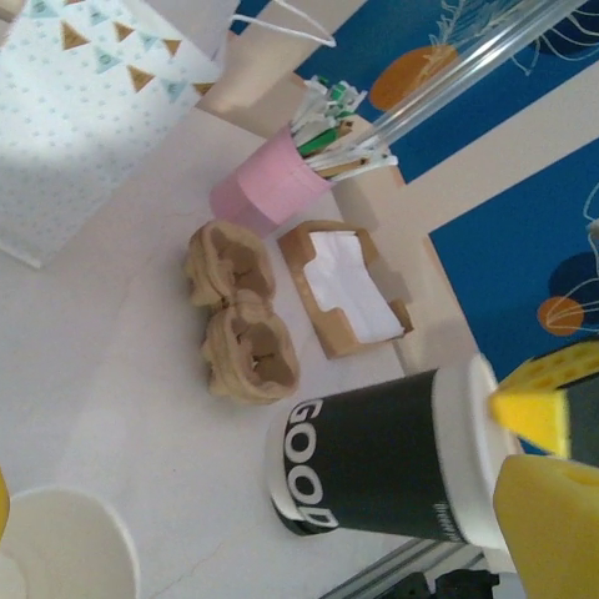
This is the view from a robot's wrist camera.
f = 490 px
Question: Tell me the along-axis distance from the gripper's tips to the cup at [378, 457].
Answer: About 9.5 cm

Question: Align with the cup at [378, 457]: left or right?
Answer: Right

